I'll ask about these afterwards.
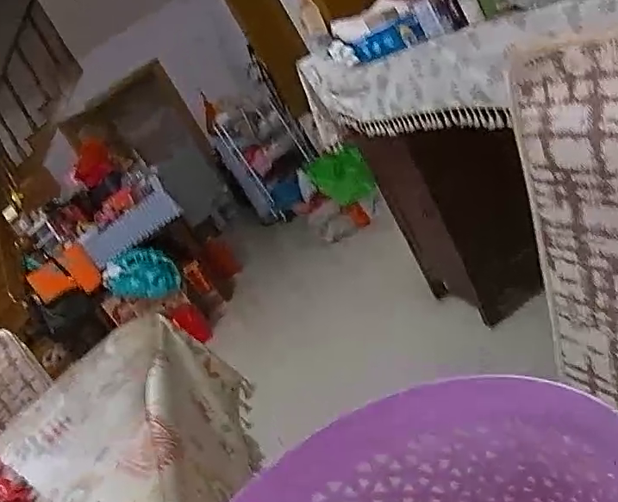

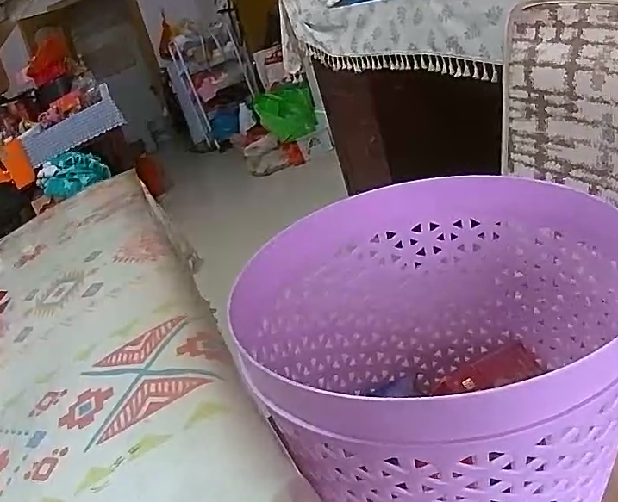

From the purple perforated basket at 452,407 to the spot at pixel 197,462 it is 0.1 meters.
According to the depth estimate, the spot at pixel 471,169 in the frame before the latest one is 1.5 meters from the camera.
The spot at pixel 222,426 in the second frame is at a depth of 0.2 meters.
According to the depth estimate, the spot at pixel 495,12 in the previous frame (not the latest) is 0.9 meters from the camera.
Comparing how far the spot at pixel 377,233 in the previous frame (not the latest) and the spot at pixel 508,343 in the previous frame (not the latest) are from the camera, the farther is the spot at pixel 377,233 in the previous frame (not the latest).
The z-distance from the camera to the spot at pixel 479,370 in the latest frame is 0.3 meters.
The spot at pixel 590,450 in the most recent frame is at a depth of 0.2 meters.
